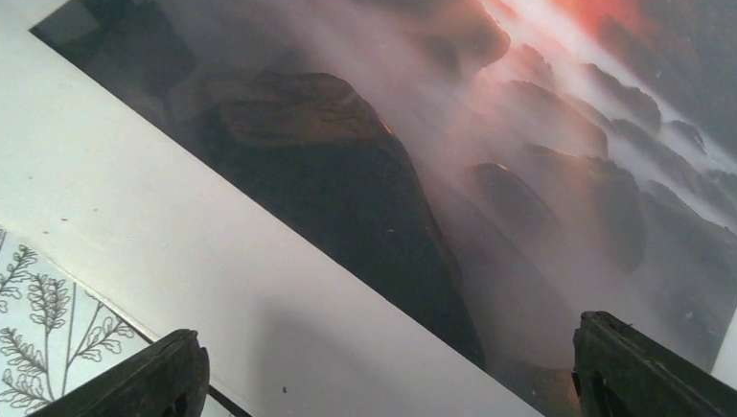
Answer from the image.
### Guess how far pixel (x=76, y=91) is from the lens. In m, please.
0.130 meters

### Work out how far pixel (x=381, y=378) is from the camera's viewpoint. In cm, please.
12.8 centimeters

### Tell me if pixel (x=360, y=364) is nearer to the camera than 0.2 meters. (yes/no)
Yes

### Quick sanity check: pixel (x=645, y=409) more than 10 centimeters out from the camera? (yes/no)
No

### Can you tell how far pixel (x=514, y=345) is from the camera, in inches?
5.4 inches

